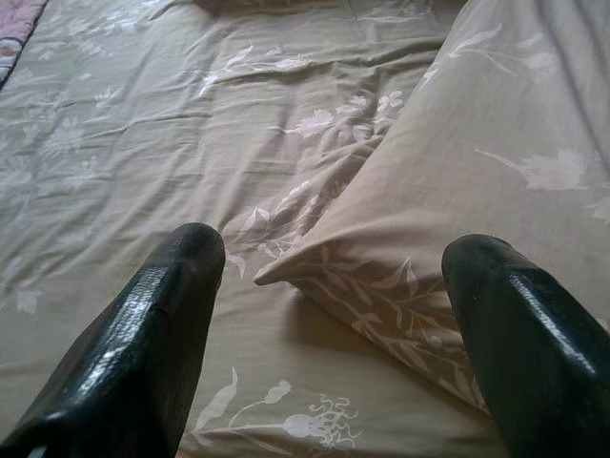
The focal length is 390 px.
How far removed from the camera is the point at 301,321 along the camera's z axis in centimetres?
43.0

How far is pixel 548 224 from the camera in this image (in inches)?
12.99

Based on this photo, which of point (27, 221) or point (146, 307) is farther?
point (27, 221)

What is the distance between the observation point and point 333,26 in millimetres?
699

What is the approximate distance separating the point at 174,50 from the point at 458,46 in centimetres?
51.5

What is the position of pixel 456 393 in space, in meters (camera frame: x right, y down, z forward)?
(0.141, 0.155, 0.359)

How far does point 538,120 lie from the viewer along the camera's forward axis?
1.312 ft

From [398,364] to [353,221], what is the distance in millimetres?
156

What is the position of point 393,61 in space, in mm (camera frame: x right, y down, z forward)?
(143, -280, 630)

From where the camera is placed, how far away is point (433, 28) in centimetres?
66.0

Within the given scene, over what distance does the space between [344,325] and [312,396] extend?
80mm

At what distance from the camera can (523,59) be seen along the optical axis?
1.484 ft

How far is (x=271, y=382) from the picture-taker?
40.1 centimetres

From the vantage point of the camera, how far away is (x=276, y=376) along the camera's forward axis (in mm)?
404

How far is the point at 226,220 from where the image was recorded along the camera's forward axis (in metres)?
0.509

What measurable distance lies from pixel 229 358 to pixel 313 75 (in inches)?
18.42

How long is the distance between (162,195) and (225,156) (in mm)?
108

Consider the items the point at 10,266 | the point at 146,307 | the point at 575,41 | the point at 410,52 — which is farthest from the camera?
the point at 410,52

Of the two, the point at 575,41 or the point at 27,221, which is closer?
the point at 575,41

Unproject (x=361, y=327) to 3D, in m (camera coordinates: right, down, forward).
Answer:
(0.058, 0.103, 0.403)

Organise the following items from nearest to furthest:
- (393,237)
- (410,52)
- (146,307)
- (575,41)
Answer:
1. (146,307)
2. (393,237)
3. (575,41)
4. (410,52)

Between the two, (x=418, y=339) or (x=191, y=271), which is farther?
(x=418, y=339)

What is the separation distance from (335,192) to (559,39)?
32.9 cm
